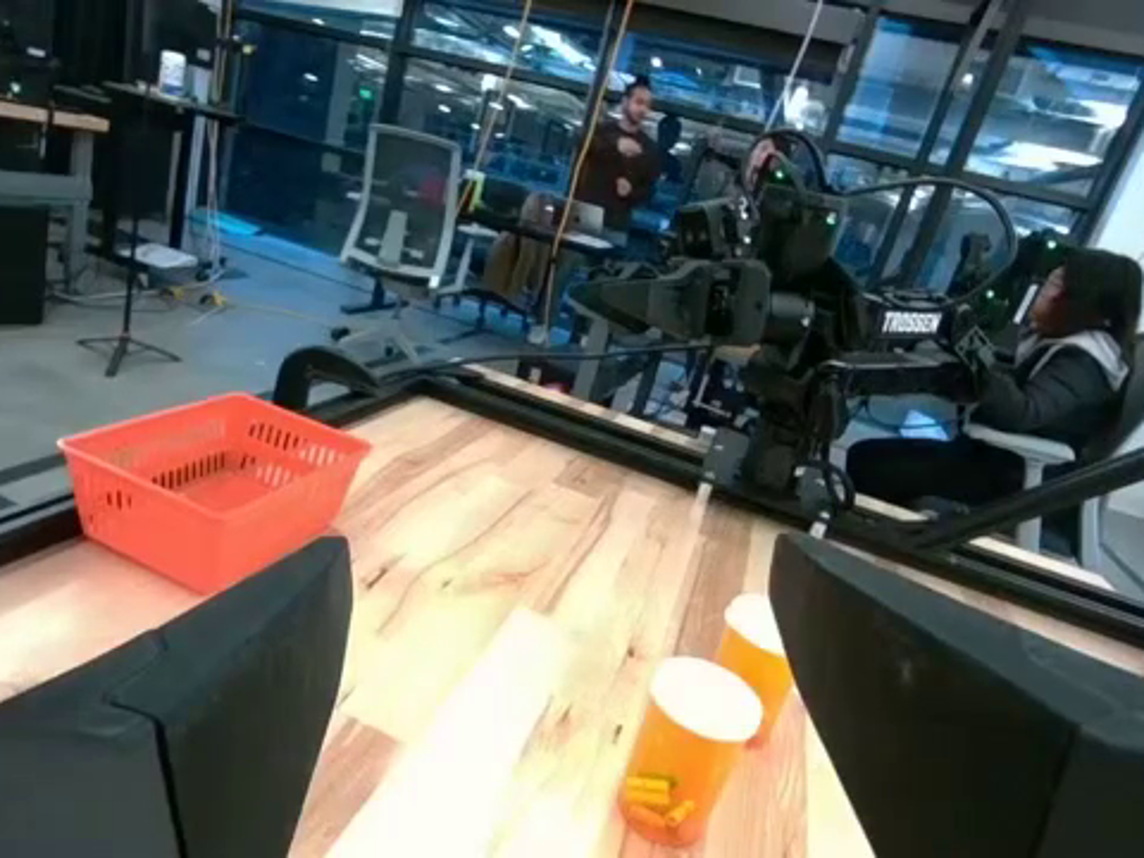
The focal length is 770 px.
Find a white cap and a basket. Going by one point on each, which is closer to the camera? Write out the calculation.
White cap: at (701, 694), depth ≈ 31.4 cm
Basket: at (210, 480), depth ≈ 50.2 cm
Depths: 31.4 < 50.2
Answer: white cap
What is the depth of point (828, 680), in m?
0.090
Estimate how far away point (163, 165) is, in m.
3.475
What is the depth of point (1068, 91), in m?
3.097
